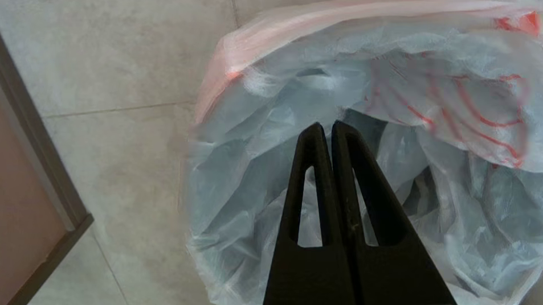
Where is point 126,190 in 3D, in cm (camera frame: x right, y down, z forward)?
(-22.8, 6.0, 59.6)

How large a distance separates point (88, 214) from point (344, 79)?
1.674 ft

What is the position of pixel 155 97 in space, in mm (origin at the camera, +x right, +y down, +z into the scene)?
(-159, -75, 517)

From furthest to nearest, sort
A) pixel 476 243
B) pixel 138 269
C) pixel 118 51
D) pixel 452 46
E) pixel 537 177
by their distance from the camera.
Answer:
pixel 138 269 → pixel 118 51 → pixel 476 243 → pixel 537 177 → pixel 452 46

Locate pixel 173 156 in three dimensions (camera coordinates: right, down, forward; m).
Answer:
(-0.145, 0.007, 0.560)

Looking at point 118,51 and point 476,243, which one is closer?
point 476,243

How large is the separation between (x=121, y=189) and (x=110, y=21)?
0.837 ft

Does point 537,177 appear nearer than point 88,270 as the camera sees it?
Yes

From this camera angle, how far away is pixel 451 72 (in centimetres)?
21.1

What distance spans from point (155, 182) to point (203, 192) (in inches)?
14.42

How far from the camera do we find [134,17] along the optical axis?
469 mm

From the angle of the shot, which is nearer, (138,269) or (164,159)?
(164,159)

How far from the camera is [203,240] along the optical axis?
10.28 inches

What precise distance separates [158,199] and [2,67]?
26.8 cm

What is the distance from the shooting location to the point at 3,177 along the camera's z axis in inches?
19.42

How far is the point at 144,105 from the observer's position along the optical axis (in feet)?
1.721

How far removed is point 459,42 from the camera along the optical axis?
0.615 ft

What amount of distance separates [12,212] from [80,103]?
165 millimetres

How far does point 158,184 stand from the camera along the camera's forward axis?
585 mm

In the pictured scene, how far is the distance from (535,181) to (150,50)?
0.444m

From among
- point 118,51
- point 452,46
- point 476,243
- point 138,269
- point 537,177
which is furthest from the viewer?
point 138,269

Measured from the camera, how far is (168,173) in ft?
1.879

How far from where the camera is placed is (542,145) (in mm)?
203
